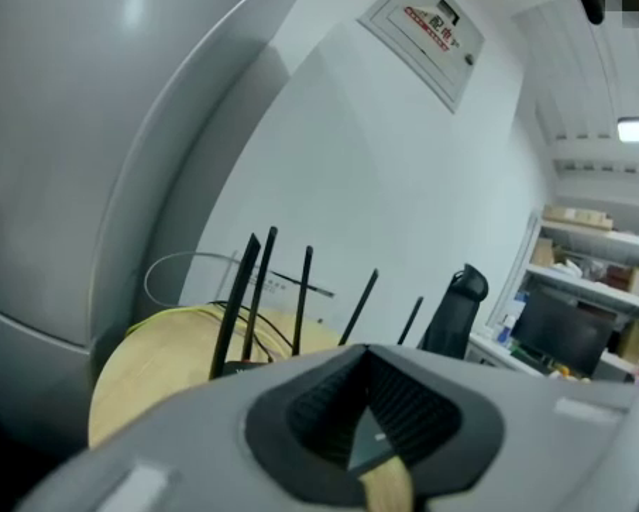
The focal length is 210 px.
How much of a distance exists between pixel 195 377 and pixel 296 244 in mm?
378

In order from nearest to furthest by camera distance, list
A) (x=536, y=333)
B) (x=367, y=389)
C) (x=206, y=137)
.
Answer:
(x=367, y=389) < (x=206, y=137) < (x=536, y=333)

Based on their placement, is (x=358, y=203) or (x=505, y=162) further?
(x=505, y=162)

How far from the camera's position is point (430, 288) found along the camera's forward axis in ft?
2.43

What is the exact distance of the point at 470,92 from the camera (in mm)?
554

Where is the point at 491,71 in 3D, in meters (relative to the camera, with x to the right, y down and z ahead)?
(0.734, -0.825, 0.549)

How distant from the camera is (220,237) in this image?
19.72 inches

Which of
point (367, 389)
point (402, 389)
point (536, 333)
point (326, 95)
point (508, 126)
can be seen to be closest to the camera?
point (402, 389)

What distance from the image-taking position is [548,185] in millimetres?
1264

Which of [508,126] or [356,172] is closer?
[356,172]

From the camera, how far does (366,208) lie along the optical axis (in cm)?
58.0

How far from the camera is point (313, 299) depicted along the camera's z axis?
1.951ft

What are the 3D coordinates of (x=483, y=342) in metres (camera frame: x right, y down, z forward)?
(1.024, 0.580, 1.079)

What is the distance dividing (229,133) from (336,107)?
0.34m

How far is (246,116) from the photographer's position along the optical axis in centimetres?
58.7

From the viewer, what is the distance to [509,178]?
1.05m

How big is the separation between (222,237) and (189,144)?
0.967 feet

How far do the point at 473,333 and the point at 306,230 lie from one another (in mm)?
1401

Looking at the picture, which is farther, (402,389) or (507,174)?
(507,174)

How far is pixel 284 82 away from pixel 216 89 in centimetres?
28.5

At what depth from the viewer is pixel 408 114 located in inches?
20.81

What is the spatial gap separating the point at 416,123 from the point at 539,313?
1449mm

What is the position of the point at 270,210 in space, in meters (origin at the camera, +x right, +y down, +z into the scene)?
(-0.123, -0.110, 0.516)
